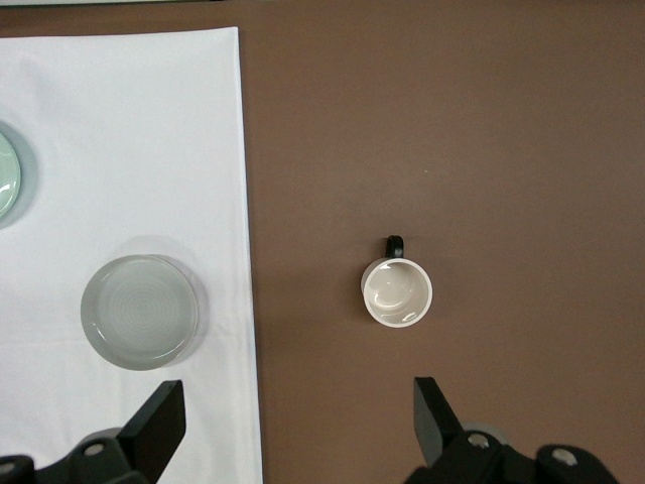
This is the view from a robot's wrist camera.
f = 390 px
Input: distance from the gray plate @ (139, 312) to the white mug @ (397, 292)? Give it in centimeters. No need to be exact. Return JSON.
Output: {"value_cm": 41}
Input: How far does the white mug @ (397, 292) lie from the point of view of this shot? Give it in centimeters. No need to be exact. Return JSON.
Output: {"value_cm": 61}
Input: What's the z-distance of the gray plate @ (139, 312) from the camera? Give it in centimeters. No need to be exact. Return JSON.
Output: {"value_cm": 62}
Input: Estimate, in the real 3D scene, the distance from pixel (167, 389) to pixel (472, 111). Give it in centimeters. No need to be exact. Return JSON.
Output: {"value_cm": 61}
